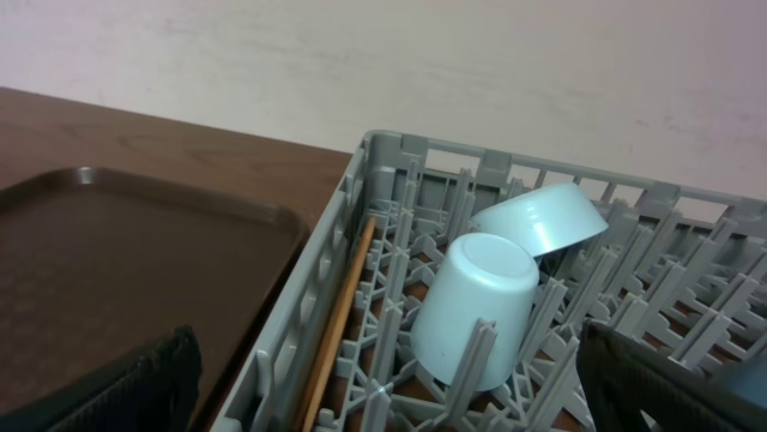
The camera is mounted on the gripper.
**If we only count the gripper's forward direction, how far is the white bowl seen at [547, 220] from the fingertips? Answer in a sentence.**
To be level with the white bowl seen at [547, 220], the gripper must still advance 19.9cm.

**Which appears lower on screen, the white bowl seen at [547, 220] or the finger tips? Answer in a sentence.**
In the image, the finger tips appear lower than the white bowl seen at [547, 220].

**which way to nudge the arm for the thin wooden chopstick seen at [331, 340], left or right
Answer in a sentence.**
Relative to the gripper, the thin wooden chopstick seen at [331, 340] is on the left.

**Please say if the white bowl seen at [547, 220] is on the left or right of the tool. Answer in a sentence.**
To center on the white bowl seen at [547, 220], the arm must translate right.

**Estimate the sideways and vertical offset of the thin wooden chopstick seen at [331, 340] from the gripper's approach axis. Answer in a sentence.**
The sideways and vertical offset from the gripper's axis to the thin wooden chopstick seen at [331, 340] is 3.5cm left and 12.5cm down.

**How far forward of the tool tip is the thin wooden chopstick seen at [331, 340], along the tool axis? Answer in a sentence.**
In the gripper's forward direction, the gap from the tips to the thin wooden chopstick seen at [331, 340] measures 14.2cm.

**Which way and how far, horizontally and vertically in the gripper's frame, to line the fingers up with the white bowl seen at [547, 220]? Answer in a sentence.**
Aligning the claw with the white bowl seen at [547, 220] in the gripper's frame takes 12.7cm right and 5.7cm down.

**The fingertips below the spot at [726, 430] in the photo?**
No.

